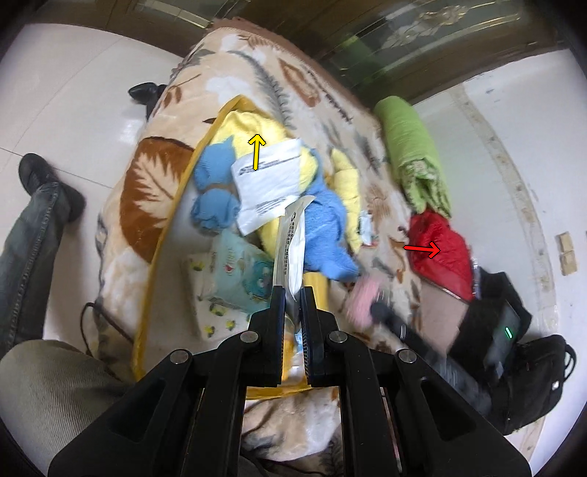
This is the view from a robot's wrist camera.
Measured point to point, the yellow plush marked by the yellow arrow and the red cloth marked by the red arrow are 61cm apart.
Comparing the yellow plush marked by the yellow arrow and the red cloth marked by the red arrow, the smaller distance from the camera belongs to the yellow plush.
